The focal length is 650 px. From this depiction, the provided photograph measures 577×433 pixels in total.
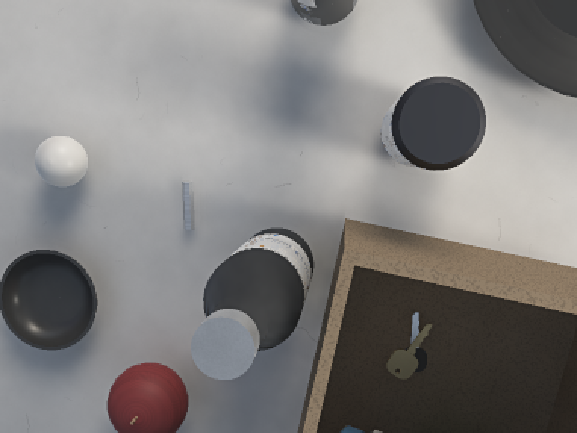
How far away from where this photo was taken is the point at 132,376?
49.8cm

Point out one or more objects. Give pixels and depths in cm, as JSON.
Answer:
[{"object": "ball", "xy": [61, 161], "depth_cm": 49.3}, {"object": "key", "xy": [406, 358], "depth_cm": 51.3}]

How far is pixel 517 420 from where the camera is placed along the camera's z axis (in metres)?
0.516

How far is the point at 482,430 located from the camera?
52.0 cm

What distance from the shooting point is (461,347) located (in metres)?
0.515

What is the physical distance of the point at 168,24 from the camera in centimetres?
51.5

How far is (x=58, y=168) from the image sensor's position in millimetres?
494

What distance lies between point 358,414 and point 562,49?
0.320m

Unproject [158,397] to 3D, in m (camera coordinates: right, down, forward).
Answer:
(-0.100, 0.139, 0.489)

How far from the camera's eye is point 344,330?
0.522 m

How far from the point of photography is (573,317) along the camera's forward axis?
1.656 ft

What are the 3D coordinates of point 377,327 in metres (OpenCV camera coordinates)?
(0.071, 0.090, 0.519)
